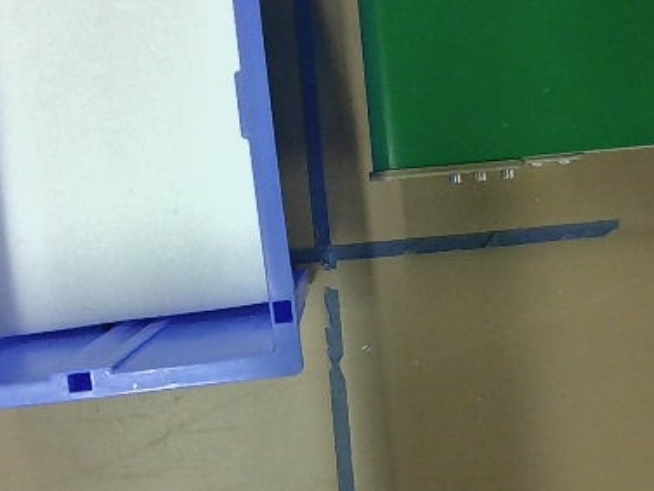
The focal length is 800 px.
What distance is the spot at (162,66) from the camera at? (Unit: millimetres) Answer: Approximately 458 millimetres.
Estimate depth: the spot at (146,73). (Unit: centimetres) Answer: Close to 45.9 centimetres.
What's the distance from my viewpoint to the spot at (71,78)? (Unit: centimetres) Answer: Looks like 46.0 centimetres.
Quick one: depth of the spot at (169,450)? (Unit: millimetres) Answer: Maybe 513 millimetres.
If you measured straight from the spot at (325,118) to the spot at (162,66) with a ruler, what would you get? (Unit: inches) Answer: Around 4.0 inches, point to point.
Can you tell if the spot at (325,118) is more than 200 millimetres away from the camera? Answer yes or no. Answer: Yes.
